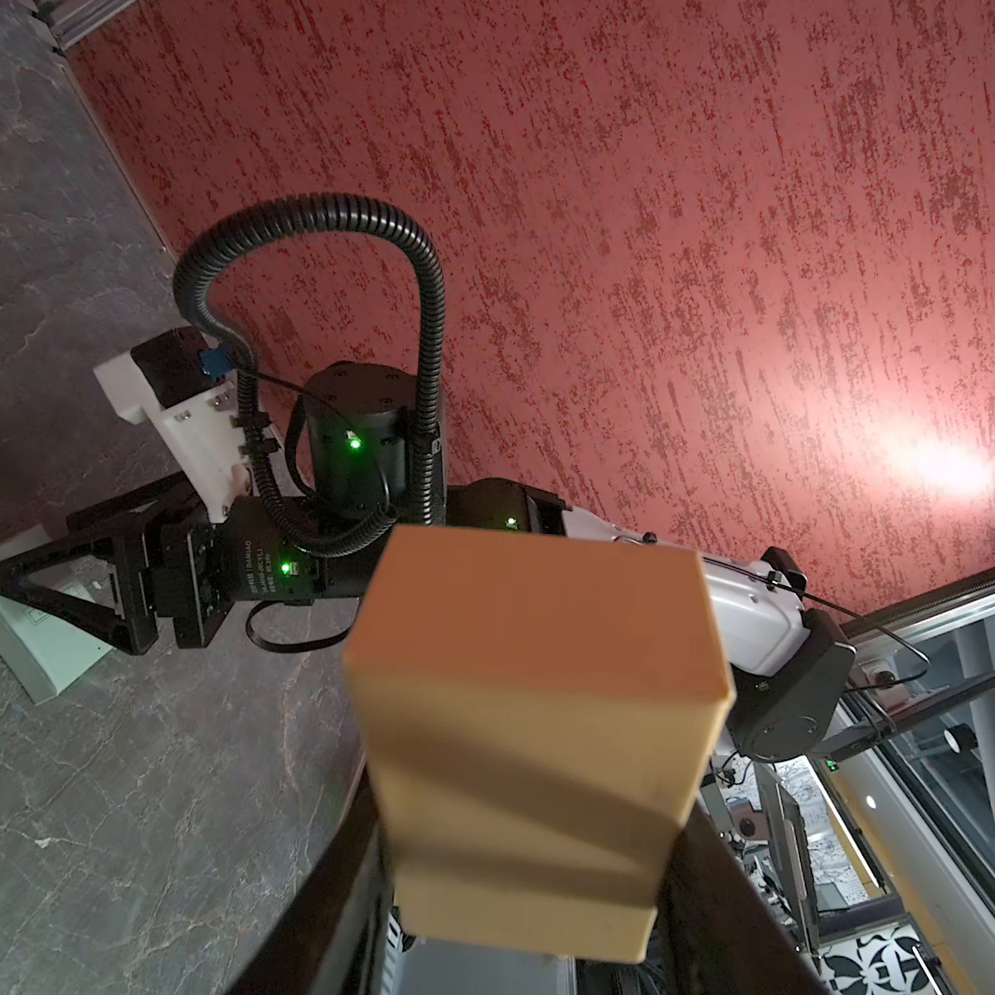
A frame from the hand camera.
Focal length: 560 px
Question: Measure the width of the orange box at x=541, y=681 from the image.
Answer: 1.8 in

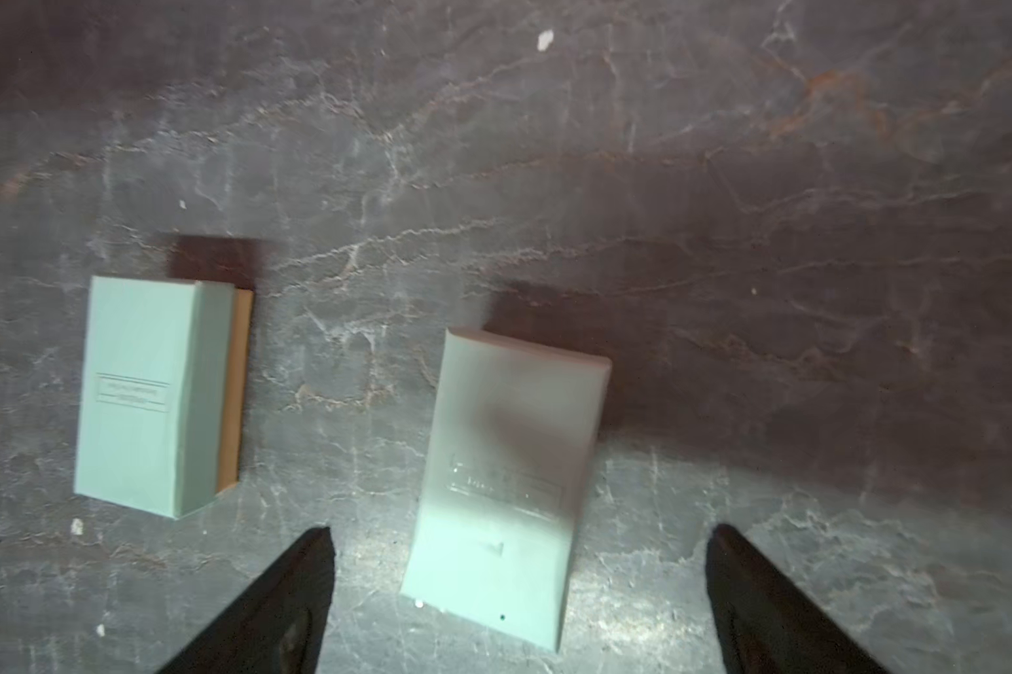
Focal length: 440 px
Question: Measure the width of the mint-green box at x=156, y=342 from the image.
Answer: 2.1 in

